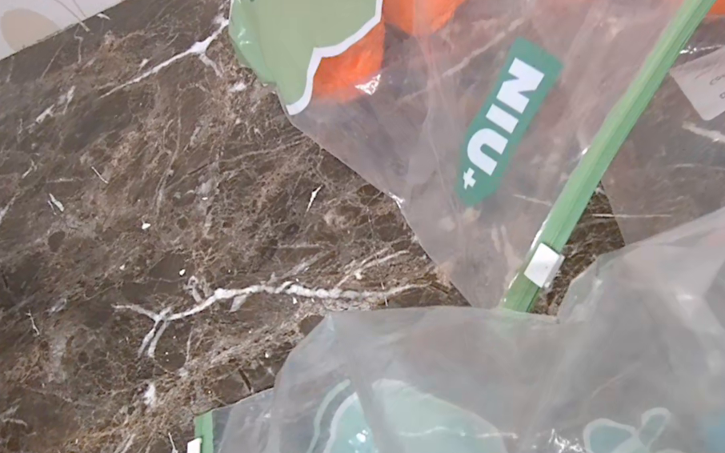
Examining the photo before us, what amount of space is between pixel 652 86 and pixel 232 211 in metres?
0.284

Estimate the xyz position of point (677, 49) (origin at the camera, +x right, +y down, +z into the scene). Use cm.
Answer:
(11.4, -6.1, 18.6)

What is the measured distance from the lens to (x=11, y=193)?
1.724ft

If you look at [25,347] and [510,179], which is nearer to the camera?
[510,179]

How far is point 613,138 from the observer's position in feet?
0.627

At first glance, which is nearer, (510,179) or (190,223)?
(510,179)

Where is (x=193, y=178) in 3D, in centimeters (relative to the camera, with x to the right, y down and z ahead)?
(-11.4, -2.8, 42.9)

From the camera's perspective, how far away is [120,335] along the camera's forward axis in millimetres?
393

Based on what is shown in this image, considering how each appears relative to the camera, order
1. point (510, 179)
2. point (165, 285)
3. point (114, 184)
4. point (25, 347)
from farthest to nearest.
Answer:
point (114, 184)
point (25, 347)
point (165, 285)
point (510, 179)

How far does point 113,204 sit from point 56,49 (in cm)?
21.1

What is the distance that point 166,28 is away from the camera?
0.530m

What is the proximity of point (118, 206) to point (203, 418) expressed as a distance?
0.618 ft

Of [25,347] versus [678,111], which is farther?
[25,347]

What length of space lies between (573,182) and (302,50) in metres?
0.188

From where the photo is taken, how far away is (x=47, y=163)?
20.50 inches

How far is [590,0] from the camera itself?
0.690 ft

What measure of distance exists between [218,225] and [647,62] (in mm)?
290

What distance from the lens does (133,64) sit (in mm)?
529

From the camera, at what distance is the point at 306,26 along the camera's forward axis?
33.2cm

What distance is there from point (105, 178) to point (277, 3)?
214 mm

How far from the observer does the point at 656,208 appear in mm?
250

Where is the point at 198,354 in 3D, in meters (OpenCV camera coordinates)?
(-0.096, 0.076, 0.354)

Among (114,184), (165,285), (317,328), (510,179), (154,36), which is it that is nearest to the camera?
(510,179)
